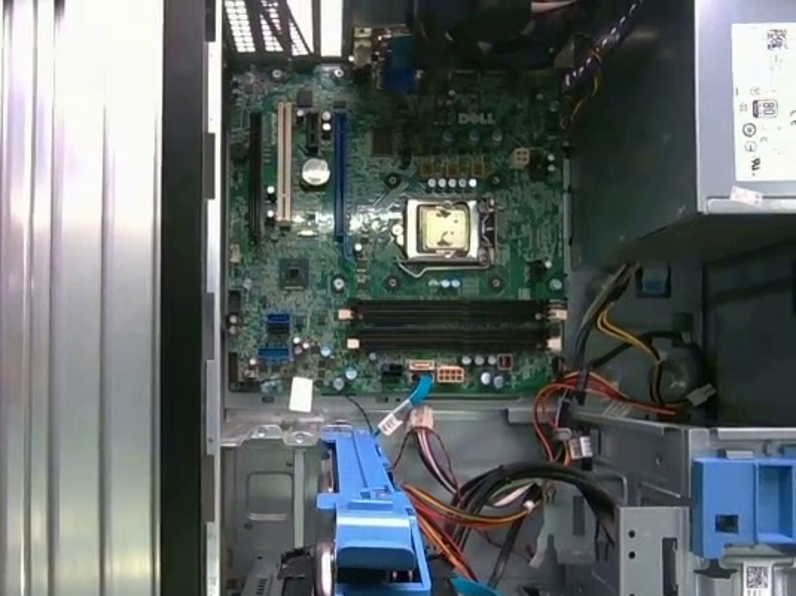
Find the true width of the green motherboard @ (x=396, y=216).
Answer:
24.4 cm
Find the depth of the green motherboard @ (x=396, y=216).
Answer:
42.8 cm
